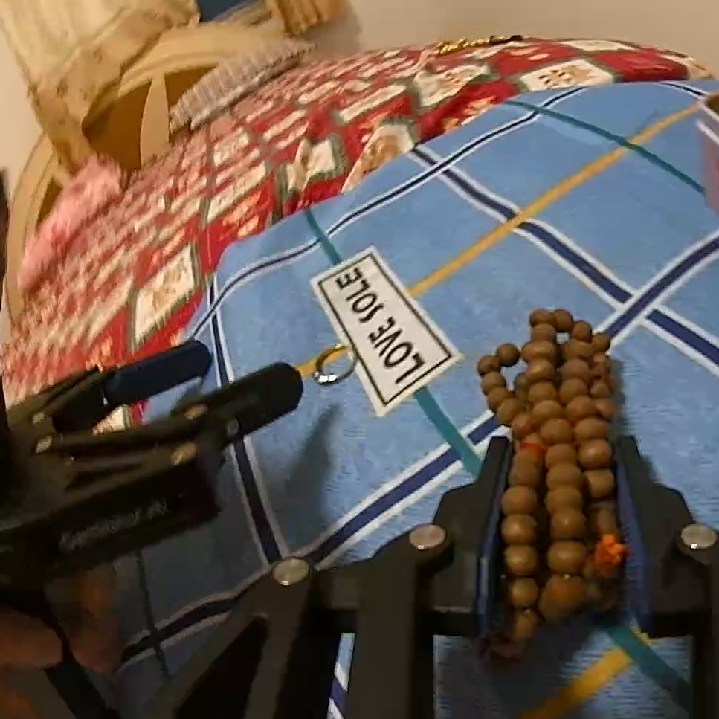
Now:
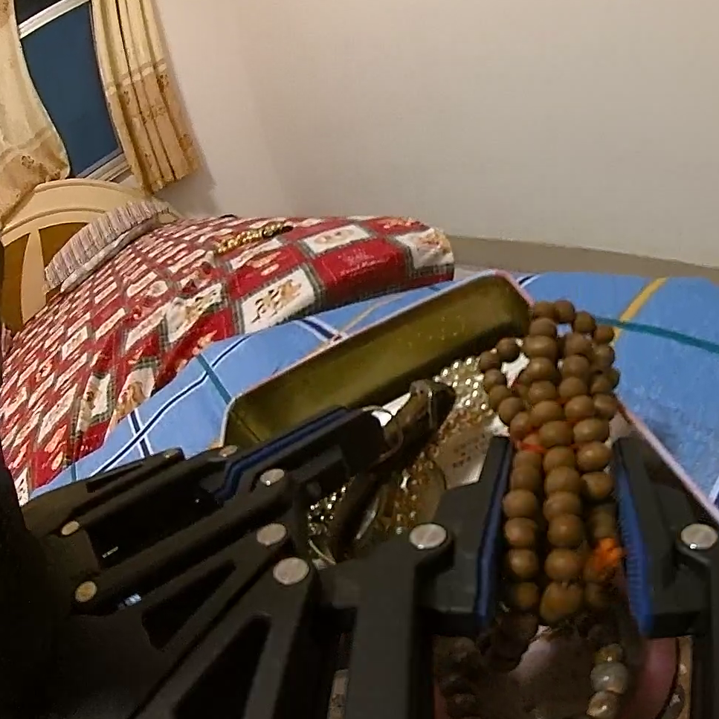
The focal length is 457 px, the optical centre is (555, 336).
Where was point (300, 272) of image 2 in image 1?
[582, 61]
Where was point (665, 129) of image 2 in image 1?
out of view
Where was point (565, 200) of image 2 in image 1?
out of view
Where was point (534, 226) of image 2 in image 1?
hidden
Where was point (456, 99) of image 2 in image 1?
out of view
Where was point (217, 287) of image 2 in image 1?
[471, 67]
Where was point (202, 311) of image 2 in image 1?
[463, 82]
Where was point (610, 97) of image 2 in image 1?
out of view
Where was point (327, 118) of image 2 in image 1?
out of view
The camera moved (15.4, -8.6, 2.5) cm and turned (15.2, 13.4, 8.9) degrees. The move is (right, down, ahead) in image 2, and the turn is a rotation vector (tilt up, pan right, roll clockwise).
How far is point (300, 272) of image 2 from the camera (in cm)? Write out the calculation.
Same point in image 1: (582, 61)
Lens distortion: too large to triangulate
Estimated depth ≈ 40.5 cm
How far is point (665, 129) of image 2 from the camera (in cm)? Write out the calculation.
Same point in image 1: out of view, so can't triangulate
Estimated depth ≈ 101.7 cm
